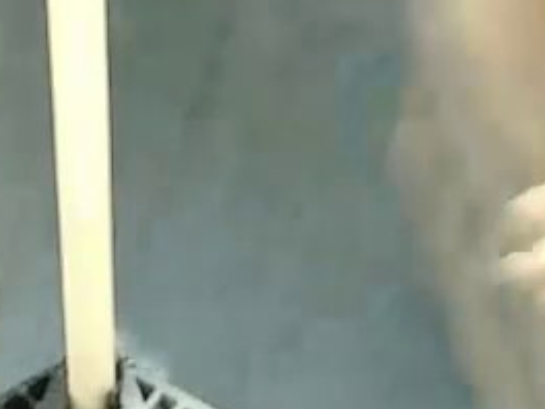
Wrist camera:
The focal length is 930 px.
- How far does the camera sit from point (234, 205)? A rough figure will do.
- 316 millimeters
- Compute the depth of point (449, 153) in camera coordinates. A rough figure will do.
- 310 millimeters
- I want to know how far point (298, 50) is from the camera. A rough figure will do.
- 320 millimeters
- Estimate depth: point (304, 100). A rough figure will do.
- 318 millimeters
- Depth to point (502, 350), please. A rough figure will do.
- 300 millimeters
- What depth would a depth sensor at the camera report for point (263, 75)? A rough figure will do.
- 321 millimeters
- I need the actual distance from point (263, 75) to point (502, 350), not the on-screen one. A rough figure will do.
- 117 millimeters
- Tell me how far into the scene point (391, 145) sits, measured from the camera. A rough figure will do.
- 313 millimeters
